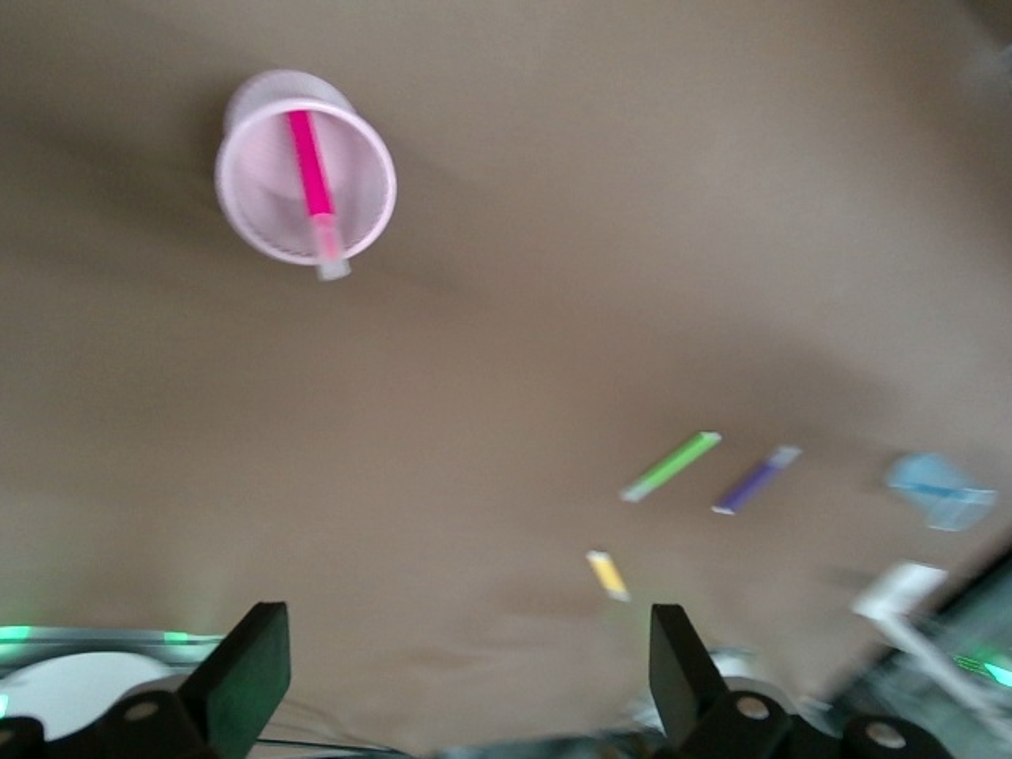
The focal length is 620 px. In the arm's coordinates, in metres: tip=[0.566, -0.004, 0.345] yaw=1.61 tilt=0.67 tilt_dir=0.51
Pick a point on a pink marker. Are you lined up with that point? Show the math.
Pink marker: pixel (332, 264)
Going straight down, the gripper lands at: (336, 231)
Offset right in the picture ≈ -0.007 m
Offset up in the picture ≈ -0.014 m
Picture right, in the arm's axes = (cos(yaw), sin(yaw)) = (cos(1.61), sin(1.61)) = (-0.039, 0.999)
Picture up, in the arm's axes = (-sin(yaw), cos(yaw)) = (-0.999, -0.039)
Move = offset right × picture right + offset up × picture up = -0.007 × (-0.039, 0.999) + (-0.014) × (-0.999, -0.039) = (0.014, -0.006) m
Goal = tip + move = (0.566, -0.004) + (0.014, -0.006) = (0.580, -0.010) m
Distance to move = √(0.014² + (-0.006)²) = 0.015 m
Lined up (within 0.02 m)? 0.015 < 0.02, so yes
